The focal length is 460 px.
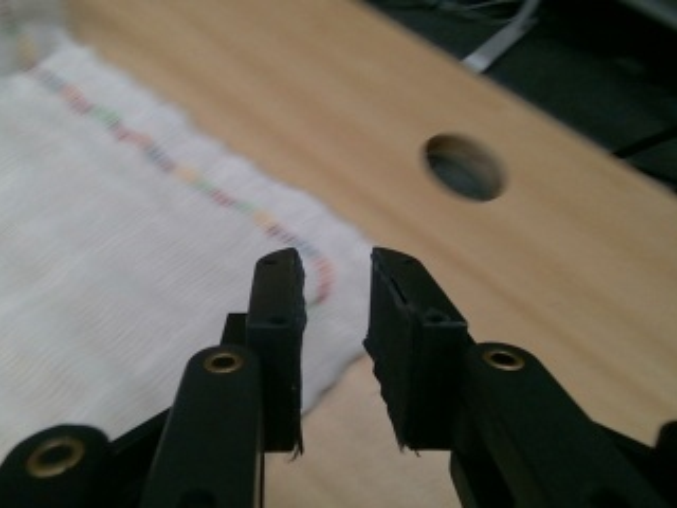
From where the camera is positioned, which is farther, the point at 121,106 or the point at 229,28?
the point at 229,28

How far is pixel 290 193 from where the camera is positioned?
217mm

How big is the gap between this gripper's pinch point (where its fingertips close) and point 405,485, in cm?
9.5

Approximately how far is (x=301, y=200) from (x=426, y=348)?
15.2cm

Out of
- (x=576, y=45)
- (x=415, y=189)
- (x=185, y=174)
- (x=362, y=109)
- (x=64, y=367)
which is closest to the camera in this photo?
(x=64, y=367)

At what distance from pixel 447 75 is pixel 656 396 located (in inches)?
8.37

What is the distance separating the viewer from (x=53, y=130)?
197mm

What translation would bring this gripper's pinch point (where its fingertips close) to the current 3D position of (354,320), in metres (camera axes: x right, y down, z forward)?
(0.008, 0.021, 0.080)

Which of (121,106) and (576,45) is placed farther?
(576,45)

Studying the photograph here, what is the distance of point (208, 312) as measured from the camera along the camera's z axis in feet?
0.575

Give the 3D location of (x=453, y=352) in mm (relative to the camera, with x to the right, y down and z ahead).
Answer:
(18, 16, 75)

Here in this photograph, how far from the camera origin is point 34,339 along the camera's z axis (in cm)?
15.1

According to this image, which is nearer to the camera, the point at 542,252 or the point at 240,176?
the point at 240,176

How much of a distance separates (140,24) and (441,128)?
0.182m

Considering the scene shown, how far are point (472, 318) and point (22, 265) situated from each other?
0.611 feet

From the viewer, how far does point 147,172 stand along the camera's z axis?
0.200 metres

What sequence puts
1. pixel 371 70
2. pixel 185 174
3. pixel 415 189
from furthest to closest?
pixel 371 70, pixel 415 189, pixel 185 174

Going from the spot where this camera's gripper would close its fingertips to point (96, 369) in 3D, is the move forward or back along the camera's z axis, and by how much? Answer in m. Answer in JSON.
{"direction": "forward", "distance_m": 0.040}

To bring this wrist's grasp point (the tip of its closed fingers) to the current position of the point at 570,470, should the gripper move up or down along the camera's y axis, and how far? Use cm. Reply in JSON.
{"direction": "down", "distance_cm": 1.7}

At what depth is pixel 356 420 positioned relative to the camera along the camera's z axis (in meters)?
0.171

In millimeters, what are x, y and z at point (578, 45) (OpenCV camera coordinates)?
(878, -768, 1771)

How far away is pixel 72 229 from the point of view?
0.176 metres

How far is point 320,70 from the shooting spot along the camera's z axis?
0.272 meters

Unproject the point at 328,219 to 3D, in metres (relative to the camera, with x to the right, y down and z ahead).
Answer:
(-0.005, -0.016, 0.216)

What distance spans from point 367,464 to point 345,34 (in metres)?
0.255

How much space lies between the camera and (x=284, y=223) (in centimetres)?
20.7

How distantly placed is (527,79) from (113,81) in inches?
62.97
